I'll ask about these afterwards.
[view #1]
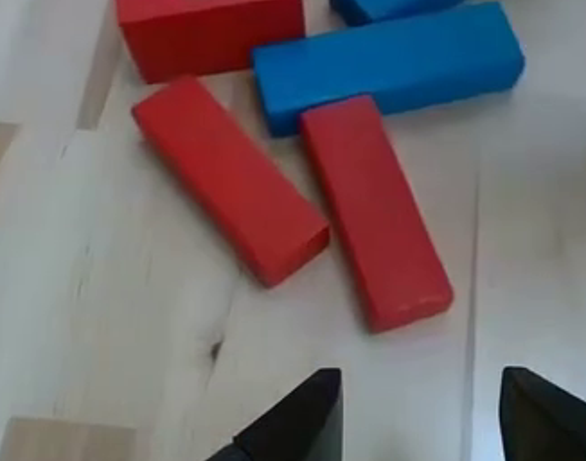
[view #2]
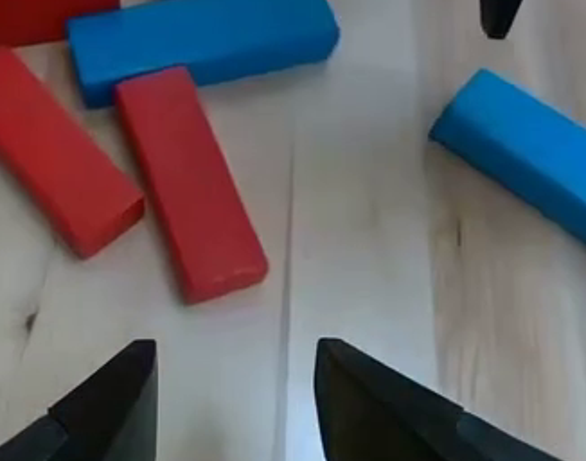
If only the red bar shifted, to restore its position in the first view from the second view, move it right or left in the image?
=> Right.
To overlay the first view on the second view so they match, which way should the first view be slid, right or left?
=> Left.
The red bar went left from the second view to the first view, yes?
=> No.
